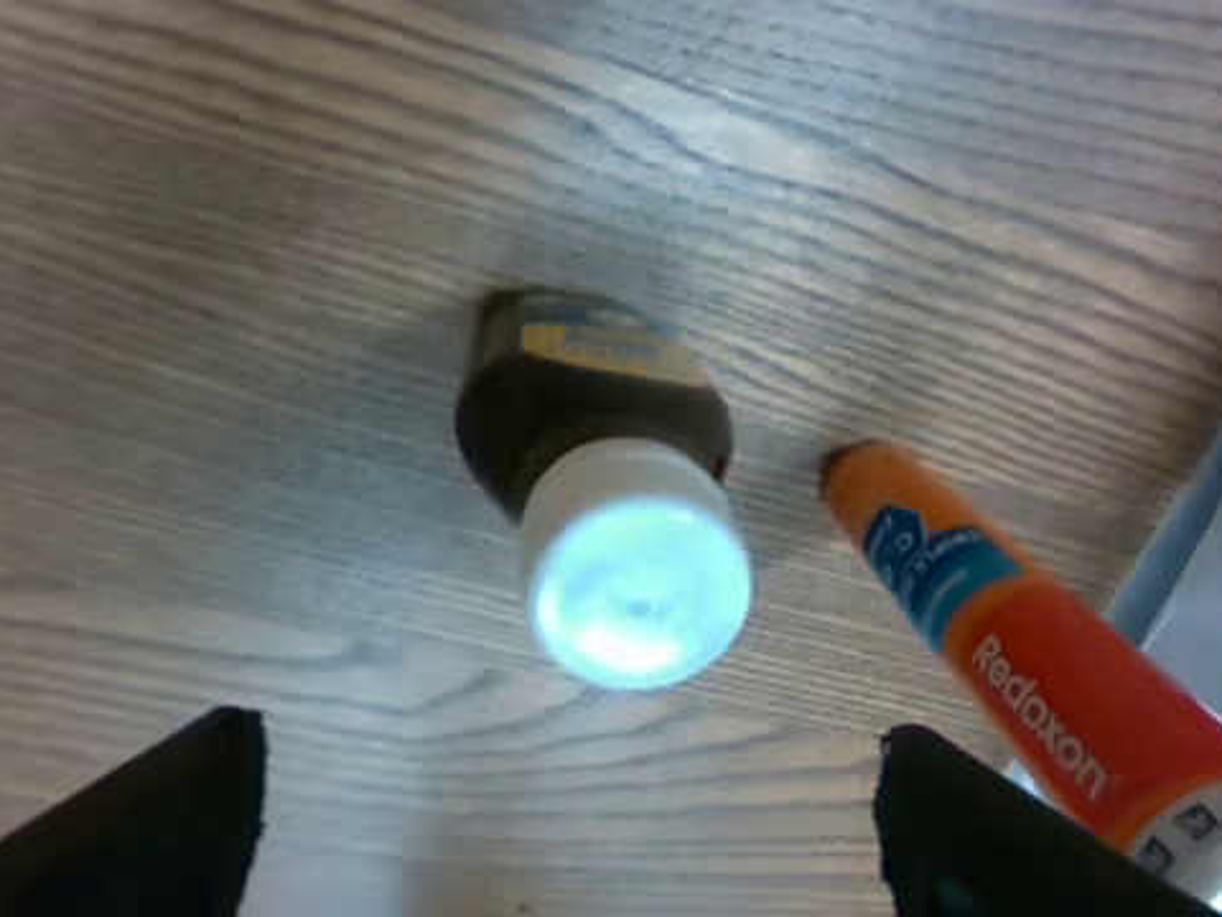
the white cap @ [635, 564] real width = 3 cm.
